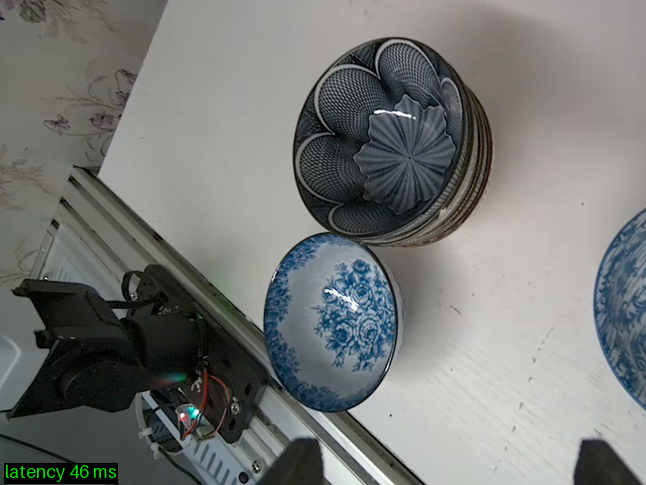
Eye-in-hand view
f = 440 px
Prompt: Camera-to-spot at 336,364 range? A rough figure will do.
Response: Approx. 36 cm

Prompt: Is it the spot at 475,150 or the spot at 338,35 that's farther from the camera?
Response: The spot at 338,35

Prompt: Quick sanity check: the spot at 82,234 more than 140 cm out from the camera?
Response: Nope

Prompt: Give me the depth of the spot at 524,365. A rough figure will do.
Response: Approx. 28 cm

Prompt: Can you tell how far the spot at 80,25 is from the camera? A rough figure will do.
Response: Approx. 59 cm

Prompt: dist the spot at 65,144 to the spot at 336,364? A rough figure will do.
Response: Approx. 47 cm

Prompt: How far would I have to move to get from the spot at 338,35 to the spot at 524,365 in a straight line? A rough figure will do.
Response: Approx. 31 cm

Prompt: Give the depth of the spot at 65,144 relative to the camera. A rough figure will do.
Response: Approx. 64 cm

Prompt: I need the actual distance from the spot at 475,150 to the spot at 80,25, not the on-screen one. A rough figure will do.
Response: Approx. 54 cm

